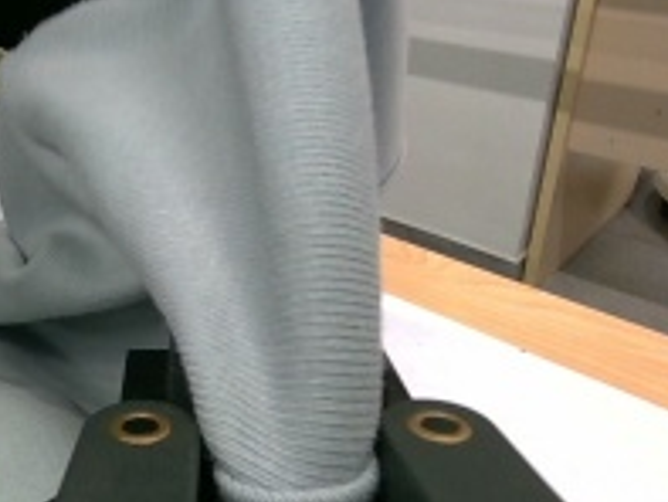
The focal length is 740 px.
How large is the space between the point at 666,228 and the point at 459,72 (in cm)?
72.8

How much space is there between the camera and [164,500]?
0.06 meters

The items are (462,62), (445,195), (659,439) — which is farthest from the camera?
(445,195)

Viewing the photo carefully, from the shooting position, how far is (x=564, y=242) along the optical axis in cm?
167.9

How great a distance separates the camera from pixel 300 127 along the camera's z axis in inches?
3.02

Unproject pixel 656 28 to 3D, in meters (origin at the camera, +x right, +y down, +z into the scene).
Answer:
(0.506, -0.357, 1.315)

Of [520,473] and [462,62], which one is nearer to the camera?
[520,473]

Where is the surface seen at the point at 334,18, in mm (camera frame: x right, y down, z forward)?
(0, -24, 79)

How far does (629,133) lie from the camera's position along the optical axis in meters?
1.41

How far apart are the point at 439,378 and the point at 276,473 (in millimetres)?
321

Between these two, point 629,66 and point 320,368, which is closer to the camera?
point 320,368

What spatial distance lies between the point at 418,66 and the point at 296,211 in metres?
1.50

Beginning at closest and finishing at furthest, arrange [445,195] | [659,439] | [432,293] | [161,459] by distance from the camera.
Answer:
[161,459] → [659,439] → [432,293] → [445,195]

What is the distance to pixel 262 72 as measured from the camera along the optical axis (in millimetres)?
77

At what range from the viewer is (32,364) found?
0.556 feet

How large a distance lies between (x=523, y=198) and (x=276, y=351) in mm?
1487

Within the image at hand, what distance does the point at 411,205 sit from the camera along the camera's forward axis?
1658 millimetres

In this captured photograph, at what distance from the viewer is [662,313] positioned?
1.58m

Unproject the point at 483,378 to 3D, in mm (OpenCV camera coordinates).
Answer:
(72, 64, 390)

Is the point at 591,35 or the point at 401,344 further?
the point at 591,35

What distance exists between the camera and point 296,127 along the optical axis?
7.7cm
